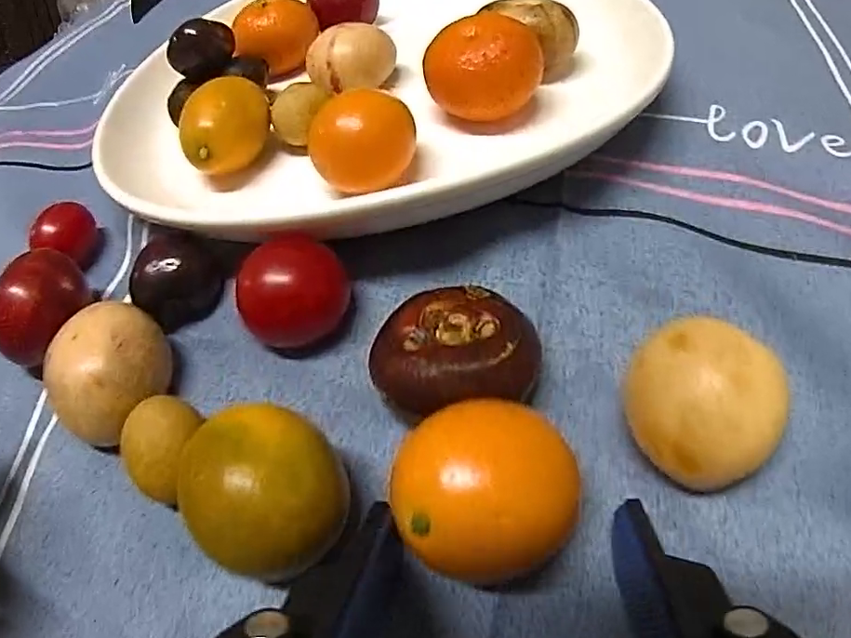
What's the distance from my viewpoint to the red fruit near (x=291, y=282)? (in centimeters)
Estimated at 14.3 cm.

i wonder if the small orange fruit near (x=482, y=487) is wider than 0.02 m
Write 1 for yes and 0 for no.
1

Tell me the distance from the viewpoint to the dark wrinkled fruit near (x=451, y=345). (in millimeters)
Roughly 132 mm from the viewpoint.

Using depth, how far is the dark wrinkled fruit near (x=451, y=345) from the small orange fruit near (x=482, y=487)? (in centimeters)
Straight line: 4.2 cm.

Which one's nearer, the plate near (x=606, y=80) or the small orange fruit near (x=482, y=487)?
I'd say the small orange fruit.

